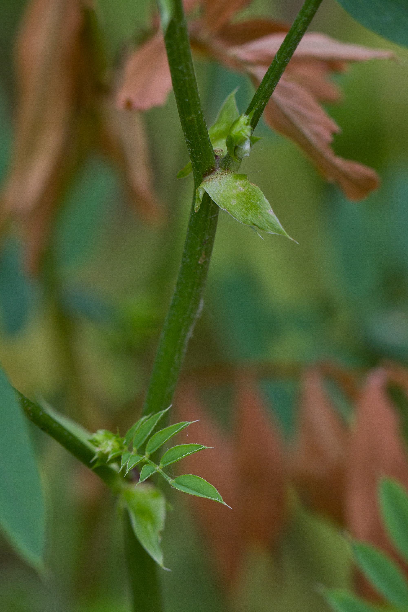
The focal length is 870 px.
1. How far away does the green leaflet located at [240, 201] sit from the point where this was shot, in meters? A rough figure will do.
I'd say 0.13 meters.
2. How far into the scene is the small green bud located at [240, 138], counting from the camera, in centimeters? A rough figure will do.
Looks like 13 centimeters.
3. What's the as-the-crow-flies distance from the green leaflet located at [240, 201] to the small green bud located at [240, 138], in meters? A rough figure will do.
It comes to 0.01 meters.
